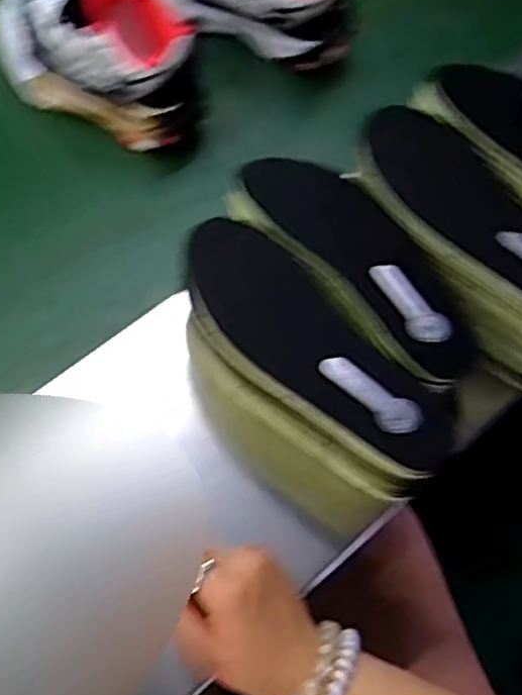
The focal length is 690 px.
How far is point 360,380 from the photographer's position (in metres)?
0.45

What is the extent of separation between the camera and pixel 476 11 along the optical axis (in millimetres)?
1133

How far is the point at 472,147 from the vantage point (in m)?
0.54

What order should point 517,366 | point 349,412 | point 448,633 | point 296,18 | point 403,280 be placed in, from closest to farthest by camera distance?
1. point 349,412
2. point 403,280
3. point 517,366
4. point 448,633
5. point 296,18

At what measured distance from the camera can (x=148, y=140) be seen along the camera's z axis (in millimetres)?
654

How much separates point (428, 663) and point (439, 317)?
31.9 centimetres

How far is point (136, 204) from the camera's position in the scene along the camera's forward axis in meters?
0.69

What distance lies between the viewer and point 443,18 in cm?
117.0

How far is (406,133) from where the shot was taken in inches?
21.55

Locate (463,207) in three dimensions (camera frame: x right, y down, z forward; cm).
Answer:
(14.0, -9.9, 52.0)

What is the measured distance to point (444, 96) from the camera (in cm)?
56.0

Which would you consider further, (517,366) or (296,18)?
(296,18)

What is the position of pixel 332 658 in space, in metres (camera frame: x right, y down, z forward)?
(0.040, 0.182, 0.410)

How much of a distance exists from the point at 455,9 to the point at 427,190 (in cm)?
76.6

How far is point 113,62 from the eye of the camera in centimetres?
60.1

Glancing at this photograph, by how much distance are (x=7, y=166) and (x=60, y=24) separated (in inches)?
5.55

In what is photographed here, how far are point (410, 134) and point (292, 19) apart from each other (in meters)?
0.23

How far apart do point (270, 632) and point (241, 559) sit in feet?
0.14

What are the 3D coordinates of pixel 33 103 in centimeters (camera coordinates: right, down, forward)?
(-23.0, -24.5, 67.8)

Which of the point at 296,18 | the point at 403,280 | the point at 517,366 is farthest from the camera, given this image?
the point at 296,18

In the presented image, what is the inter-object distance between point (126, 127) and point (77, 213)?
0.327 ft

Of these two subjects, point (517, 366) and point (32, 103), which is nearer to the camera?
point (517, 366)

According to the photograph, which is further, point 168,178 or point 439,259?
point 168,178
